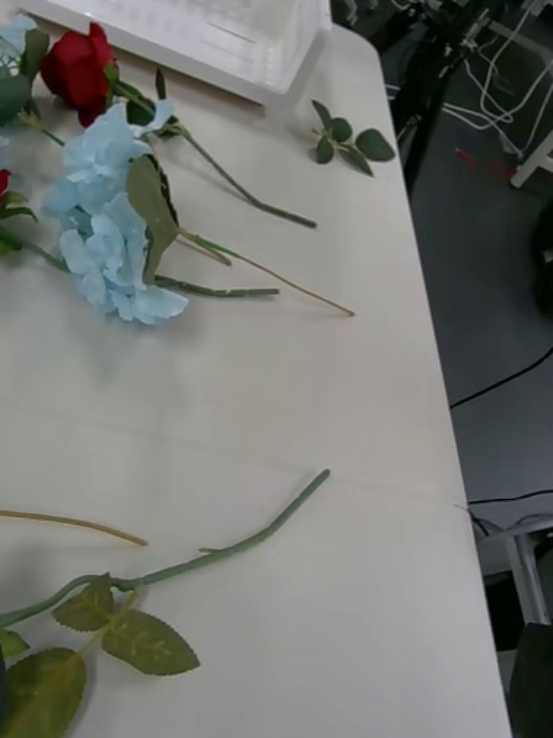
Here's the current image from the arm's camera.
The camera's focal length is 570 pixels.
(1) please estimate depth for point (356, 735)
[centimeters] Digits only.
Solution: 33.8
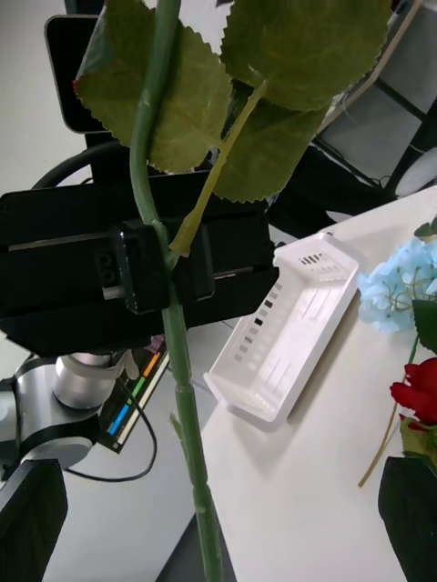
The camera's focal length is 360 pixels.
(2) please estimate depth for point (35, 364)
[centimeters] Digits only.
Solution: 45.3
